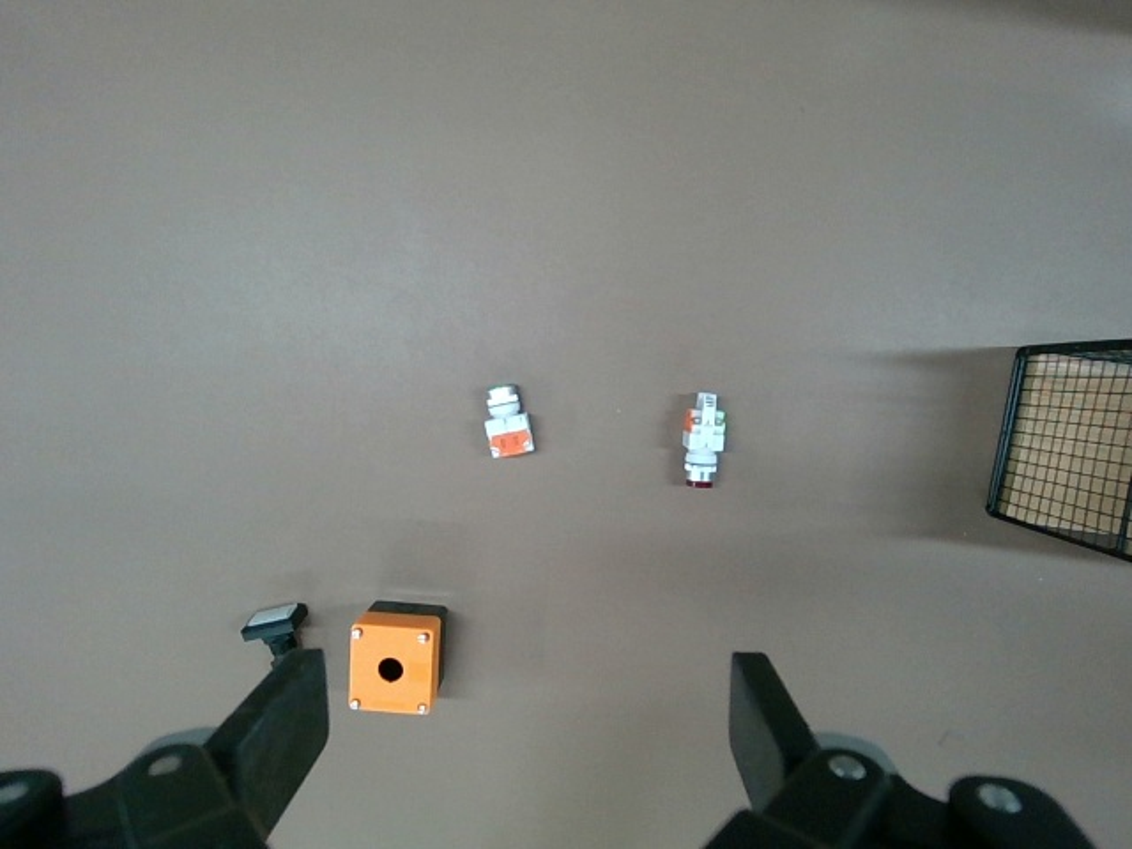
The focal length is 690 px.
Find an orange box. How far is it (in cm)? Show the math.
Pixel: (395, 637)
Opposite edges: (350, 654), (440, 661)
Size in the image = √((440 - 350)² + (661 - 654)²) = 90 px
Physical size ≈ 7.8 cm
Distance from the camera = focal length × physical size / size in the image = 690 × 7.8 / 90 = 59.8 cm
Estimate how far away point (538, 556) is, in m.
0.644
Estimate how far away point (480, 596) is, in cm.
64.8
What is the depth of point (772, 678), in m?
0.136
